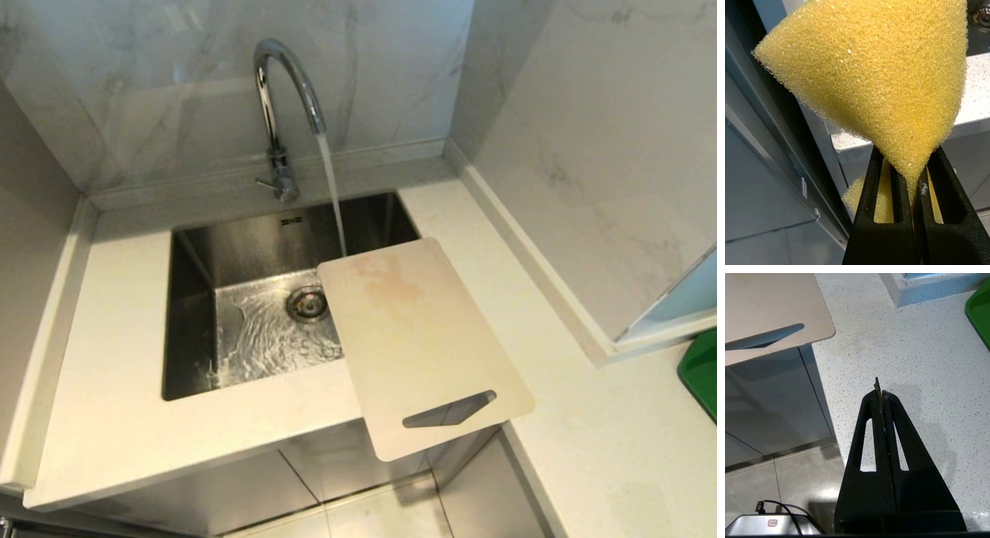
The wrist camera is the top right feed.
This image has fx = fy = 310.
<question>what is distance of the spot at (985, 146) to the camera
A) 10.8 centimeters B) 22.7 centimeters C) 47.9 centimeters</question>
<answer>C)</answer>
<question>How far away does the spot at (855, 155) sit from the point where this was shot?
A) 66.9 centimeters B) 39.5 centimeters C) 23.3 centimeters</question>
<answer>B)</answer>
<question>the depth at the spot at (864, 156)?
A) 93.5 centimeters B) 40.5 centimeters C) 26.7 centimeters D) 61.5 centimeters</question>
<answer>B)</answer>
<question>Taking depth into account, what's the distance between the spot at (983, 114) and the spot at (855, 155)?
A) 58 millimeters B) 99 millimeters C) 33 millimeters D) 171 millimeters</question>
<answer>D)</answer>
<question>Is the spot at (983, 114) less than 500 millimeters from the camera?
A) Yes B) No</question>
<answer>A)</answer>
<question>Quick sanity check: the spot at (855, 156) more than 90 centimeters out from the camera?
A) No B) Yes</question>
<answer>A)</answer>
